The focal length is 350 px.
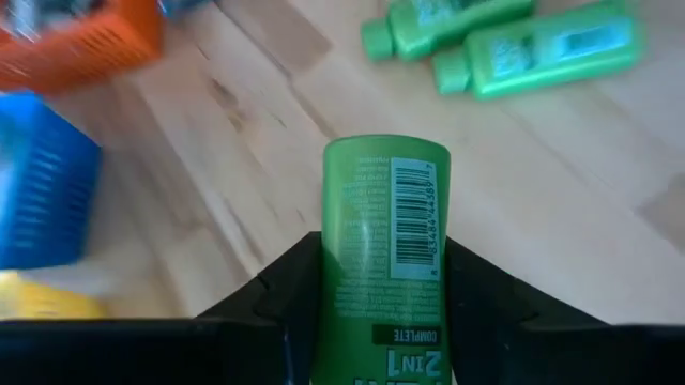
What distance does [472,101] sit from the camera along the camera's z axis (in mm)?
205

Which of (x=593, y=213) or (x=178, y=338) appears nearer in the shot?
(x=178, y=338)

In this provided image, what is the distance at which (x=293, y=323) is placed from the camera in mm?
62

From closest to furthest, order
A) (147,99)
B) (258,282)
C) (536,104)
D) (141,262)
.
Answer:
(258,282) < (536,104) < (141,262) < (147,99)

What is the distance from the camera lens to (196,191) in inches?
9.22

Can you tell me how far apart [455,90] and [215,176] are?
16.3 centimetres

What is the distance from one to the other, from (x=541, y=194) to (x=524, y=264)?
0.04m

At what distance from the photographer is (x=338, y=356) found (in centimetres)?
7.5

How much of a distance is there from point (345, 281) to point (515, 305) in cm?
3.5

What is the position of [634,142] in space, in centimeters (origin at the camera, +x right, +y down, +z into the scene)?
(15.1, -2.8, 17.9)

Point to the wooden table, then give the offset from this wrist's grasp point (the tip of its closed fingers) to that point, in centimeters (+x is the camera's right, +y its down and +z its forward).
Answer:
[269,160], offset (-6.0, -4.2, 11.7)

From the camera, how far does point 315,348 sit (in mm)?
81

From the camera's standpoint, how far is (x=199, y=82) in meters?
0.26

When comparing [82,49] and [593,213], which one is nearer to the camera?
[593,213]

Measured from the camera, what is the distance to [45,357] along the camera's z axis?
0.112 ft

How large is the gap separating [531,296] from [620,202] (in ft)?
0.49

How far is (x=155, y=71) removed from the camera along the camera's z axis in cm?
27.4

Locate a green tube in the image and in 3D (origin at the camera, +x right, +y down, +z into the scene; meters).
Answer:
[384,229], at (0.009, 0.008, 0.081)

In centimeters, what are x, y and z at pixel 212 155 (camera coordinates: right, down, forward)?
(-9.1, -2.8, 23.9)
